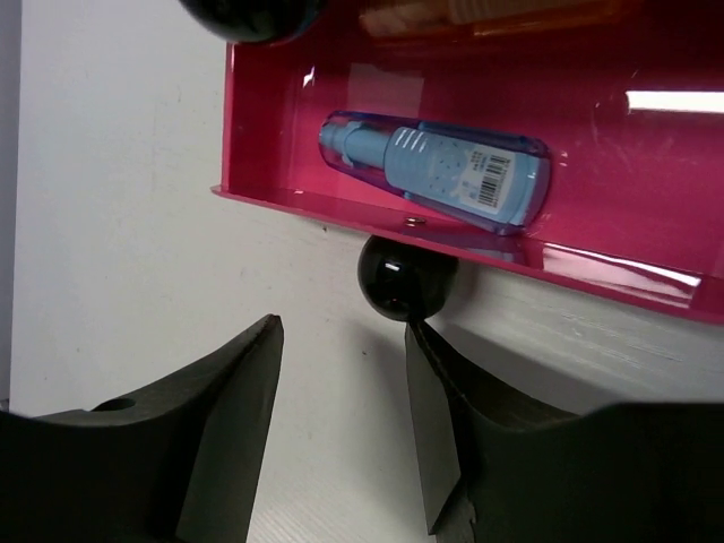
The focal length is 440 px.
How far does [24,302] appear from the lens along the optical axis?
543 millimetres

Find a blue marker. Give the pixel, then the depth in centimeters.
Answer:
[436, 171], 13.1 centimeters

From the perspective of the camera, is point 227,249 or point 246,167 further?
point 227,249

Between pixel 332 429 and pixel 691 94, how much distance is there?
170 millimetres

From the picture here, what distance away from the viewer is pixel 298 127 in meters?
0.183

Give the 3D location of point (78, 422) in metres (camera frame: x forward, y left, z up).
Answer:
(0.051, 0.033, -0.017)

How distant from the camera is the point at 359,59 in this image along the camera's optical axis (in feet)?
0.530

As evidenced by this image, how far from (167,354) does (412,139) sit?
23.5 cm

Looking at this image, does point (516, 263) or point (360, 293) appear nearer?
point (516, 263)

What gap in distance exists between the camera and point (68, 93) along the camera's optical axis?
1.357 feet

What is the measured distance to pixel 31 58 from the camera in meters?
0.492

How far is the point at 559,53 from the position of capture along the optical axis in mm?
117

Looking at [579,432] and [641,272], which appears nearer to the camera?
[579,432]

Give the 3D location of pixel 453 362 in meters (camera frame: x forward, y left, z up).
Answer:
(0.101, -0.021, -0.019)

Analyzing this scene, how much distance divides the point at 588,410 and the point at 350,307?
9.6 cm

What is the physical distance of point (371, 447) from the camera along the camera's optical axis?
0.596 ft

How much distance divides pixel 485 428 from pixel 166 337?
28.0 cm

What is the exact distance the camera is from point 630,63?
0.107 m
